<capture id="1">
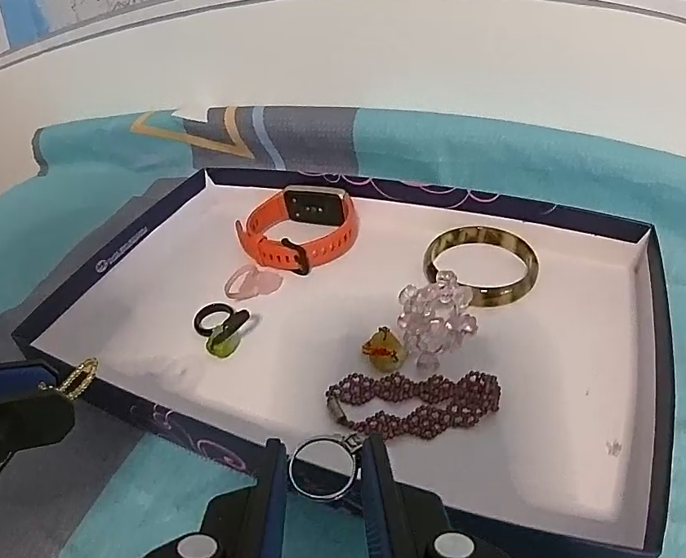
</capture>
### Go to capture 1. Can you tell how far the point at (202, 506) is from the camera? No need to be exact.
Roughly 173 millimetres

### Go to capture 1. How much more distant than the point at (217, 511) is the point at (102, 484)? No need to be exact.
Roughly 94 millimetres

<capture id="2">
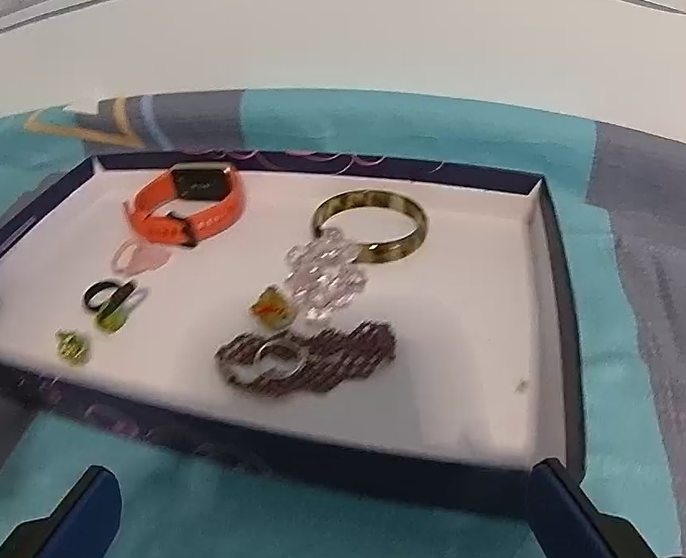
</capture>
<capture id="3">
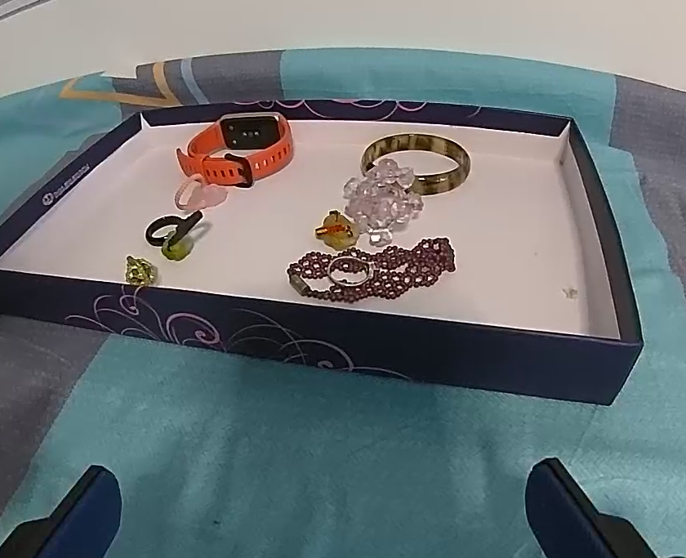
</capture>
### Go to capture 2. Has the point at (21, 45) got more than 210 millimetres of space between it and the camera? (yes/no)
Yes

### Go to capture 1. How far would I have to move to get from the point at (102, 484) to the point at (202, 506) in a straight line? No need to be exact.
Roughly 50 millimetres

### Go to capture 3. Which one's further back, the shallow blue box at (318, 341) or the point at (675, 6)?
The point at (675, 6)

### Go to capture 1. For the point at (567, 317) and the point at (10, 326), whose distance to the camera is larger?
The point at (10, 326)

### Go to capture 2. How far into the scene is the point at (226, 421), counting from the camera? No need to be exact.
Roughly 139 millimetres

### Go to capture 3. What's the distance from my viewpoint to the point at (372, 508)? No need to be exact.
Roughly 135 millimetres

